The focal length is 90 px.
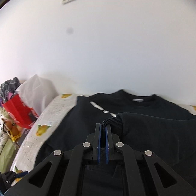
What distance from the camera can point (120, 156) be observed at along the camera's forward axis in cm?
6.5

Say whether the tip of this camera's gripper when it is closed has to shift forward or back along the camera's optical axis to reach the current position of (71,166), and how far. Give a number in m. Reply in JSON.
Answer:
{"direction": "back", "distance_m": 0.078}

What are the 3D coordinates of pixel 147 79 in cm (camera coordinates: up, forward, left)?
(8.4, 36.4, -21.4)

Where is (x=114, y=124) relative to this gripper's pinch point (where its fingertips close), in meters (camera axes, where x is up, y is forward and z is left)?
(0.004, 0.007, -0.017)

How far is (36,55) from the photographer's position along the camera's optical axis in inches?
16.65

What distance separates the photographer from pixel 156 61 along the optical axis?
1.000 feet

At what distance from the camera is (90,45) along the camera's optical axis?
34.3cm

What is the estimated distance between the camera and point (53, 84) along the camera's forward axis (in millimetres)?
520

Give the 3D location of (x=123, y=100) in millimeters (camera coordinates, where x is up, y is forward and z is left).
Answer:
(-11, 404, -112)

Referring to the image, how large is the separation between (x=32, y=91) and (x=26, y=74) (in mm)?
237

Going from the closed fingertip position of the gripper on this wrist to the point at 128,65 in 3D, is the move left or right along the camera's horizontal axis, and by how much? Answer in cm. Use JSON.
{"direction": "right", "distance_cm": 11.6}

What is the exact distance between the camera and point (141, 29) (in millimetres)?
249

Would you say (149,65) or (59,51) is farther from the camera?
(59,51)

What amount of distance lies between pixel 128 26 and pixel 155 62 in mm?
180

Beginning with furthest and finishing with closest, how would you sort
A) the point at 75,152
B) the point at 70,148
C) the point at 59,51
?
the point at 59,51 → the point at 70,148 → the point at 75,152

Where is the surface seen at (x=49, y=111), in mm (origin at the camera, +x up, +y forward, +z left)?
(-65, 423, 249)

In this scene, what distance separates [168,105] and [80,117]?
39.9 cm

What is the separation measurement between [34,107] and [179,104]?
84.9 cm

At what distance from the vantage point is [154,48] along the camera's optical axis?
27.7 cm

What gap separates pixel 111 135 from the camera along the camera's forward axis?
0.095 metres

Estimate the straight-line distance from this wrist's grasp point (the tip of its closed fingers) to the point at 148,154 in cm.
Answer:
7.6

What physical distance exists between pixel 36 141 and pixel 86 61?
0.404 meters

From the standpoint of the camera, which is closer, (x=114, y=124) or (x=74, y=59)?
(x=114, y=124)

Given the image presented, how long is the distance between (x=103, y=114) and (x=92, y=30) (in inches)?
13.40

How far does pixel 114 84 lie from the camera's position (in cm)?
42.6

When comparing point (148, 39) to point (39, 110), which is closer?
point (148, 39)

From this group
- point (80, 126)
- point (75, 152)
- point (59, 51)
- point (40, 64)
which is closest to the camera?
point (75, 152)
